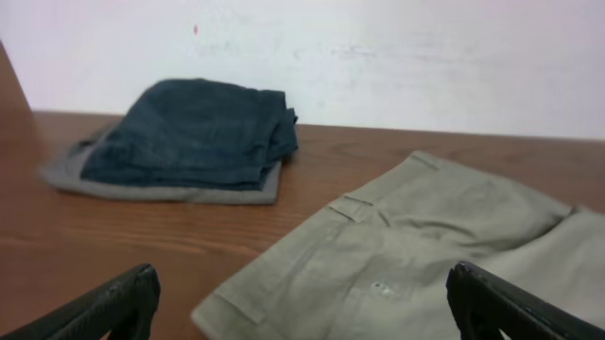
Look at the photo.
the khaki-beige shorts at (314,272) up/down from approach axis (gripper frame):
14.3 cm down
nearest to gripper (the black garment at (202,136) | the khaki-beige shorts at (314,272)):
the khaki-beige shorts
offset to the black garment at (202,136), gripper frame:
14.8 cm left, 7.9 cm down and 35.0 cm forward
